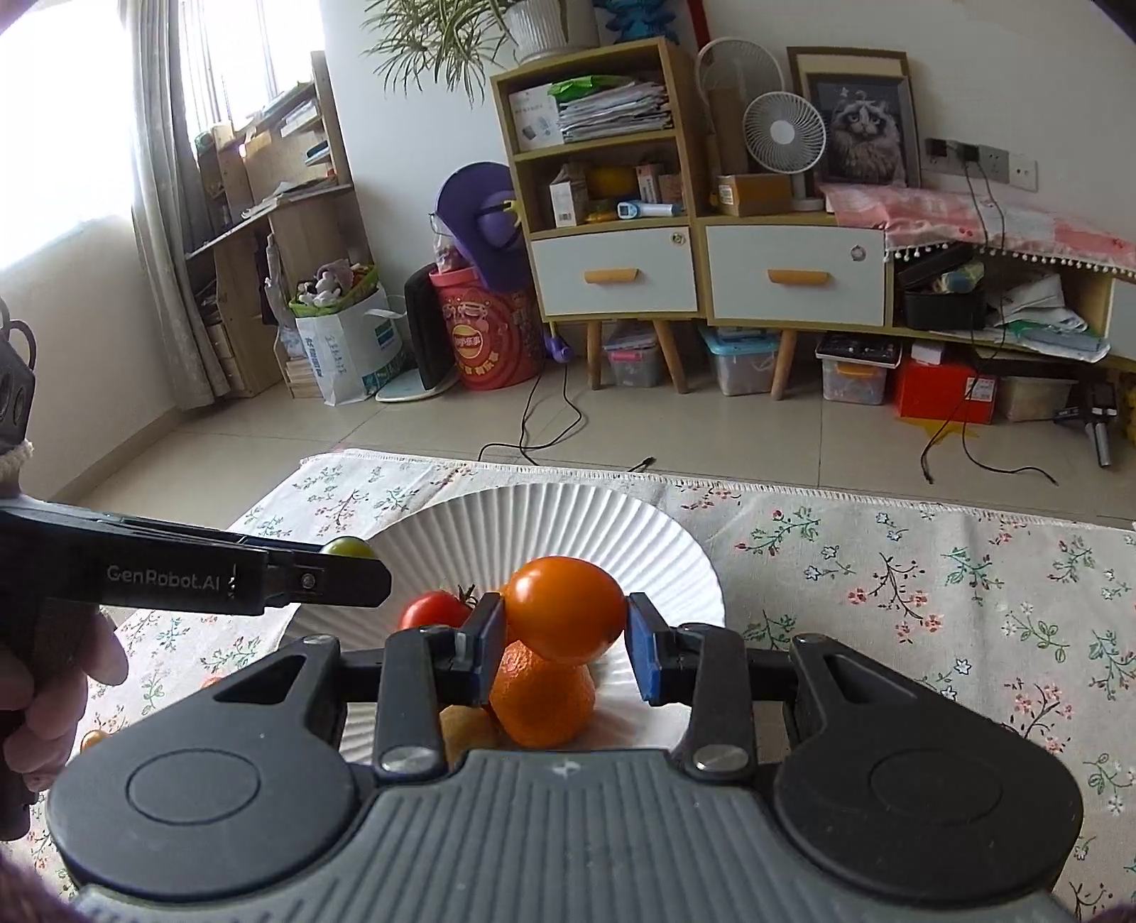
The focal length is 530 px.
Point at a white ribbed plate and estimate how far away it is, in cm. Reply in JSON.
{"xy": [467, 539], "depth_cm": 29.3}
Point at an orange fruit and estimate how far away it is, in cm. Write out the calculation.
Position in the image: (566, 607)
Endpoints: (517, 571), (610, 643)
Size in pixels = √((610 − 517)² + (643 − 571)²) = 118 px
Real size ≈ 3.2 cm
Depth = focal length × real size / size in pixels = 530 × 3.2 / 118 = 14.4 cm
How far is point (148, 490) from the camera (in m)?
1.402
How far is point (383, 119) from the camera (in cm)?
126.8
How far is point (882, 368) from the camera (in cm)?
93.5
